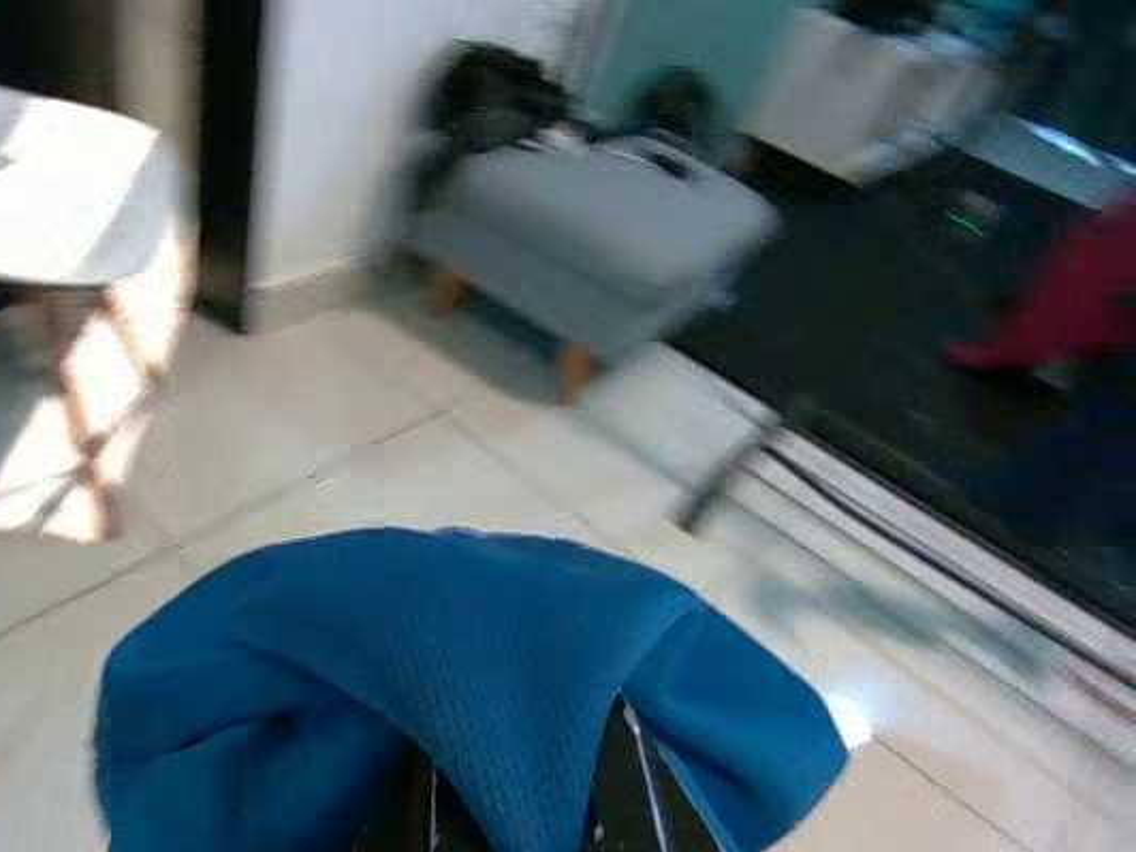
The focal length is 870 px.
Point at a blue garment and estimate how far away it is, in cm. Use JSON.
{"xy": [265, 705], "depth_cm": 10.5}
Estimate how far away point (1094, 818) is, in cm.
116.3
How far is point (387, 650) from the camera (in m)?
0.086
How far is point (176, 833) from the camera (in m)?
0.108
